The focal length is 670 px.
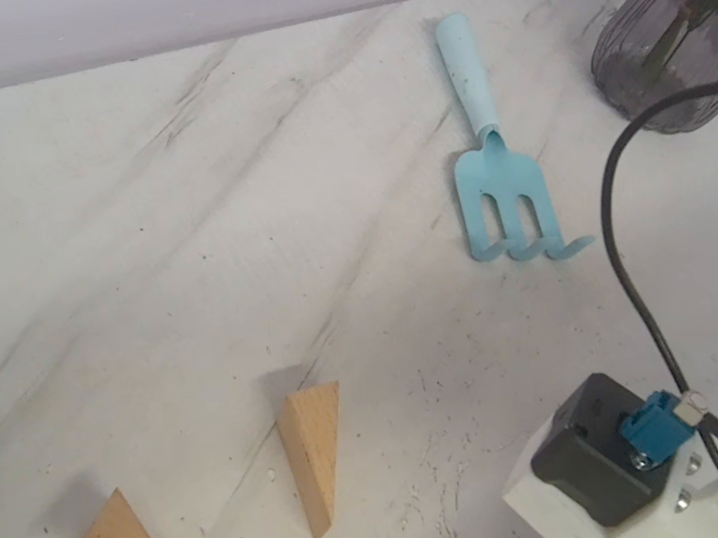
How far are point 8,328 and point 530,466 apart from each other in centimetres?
24.9

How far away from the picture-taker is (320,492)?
291 mm

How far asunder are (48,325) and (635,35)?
450 mm

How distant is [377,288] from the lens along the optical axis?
395 mm

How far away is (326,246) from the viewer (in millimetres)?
400

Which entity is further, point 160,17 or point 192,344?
point 160,17

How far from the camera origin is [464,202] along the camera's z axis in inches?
17.47

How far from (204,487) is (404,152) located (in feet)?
0.826

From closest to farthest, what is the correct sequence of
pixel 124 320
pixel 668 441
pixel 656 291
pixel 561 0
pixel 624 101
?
1. pixel 668 441
2. pixel 124 320
3. pixel 656 291
4. pixel 624 101
5. pixel 561 0

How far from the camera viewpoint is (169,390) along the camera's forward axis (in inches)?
12.76

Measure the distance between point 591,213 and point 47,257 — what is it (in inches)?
13.67

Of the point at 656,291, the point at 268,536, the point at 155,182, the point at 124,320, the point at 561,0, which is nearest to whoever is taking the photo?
the point at 268,536

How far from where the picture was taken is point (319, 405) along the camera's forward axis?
1.020ft

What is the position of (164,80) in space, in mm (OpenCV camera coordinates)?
(-129, -114, 438)

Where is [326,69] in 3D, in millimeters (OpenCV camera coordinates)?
(-27, -130, 486)

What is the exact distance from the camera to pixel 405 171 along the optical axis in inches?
17.85

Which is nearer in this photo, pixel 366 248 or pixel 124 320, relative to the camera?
pixel 124 320

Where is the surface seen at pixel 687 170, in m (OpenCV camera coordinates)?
(0.235, -0.065, 0.534)

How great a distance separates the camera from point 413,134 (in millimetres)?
475

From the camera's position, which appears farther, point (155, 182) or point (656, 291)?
point (656, 291)

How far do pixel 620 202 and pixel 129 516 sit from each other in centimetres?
38.3

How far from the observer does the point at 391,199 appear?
1.432ft

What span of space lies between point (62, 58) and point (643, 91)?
0.421 metres
